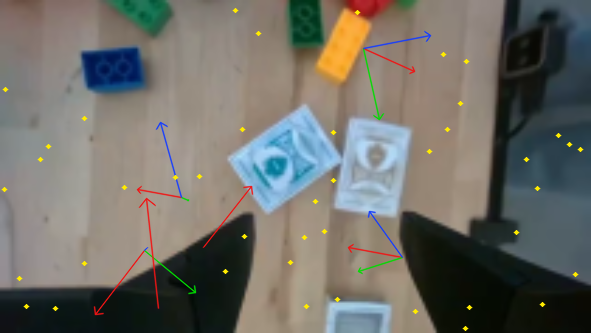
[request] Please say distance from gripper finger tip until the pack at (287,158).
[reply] It measures 7.0 inches.
